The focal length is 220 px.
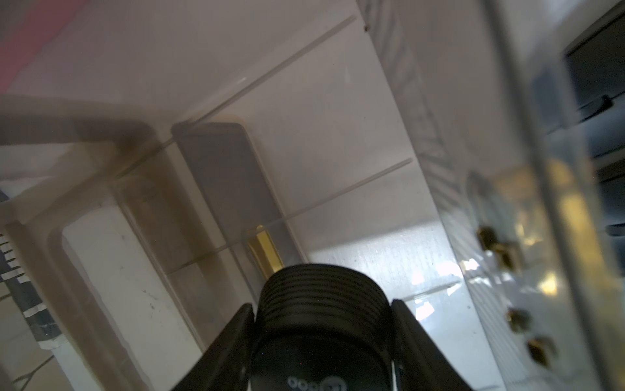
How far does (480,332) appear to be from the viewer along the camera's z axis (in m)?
0.174

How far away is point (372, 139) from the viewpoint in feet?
0.533

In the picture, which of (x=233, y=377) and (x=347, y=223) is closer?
(x=233, y=377)

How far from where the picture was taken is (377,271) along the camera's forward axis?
0.185 meters

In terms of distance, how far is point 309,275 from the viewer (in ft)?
0.265

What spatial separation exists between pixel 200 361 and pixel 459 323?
0.194 metres

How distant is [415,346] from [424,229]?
10.9 cm

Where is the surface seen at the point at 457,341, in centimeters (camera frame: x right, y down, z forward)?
(11.7, 11.5, 18.0)

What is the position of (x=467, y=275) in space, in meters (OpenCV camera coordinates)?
(0.115, 0.058, 0.165)

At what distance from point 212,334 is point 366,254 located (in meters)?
0.202

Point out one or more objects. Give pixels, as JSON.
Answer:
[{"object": "matte black oval mouse", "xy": [320, 342]}]

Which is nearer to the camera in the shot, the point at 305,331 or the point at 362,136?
the point at 305,331

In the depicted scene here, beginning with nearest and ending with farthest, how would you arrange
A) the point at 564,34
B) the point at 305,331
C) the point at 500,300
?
the point at 305,331 < the point at 564,34 < the point at 500,300

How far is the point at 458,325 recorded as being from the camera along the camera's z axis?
177 mm

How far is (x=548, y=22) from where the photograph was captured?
12.2 cm

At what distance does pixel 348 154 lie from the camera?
16.9cm

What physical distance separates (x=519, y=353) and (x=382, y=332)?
178 millimetres

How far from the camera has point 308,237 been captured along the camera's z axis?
0.194 meters
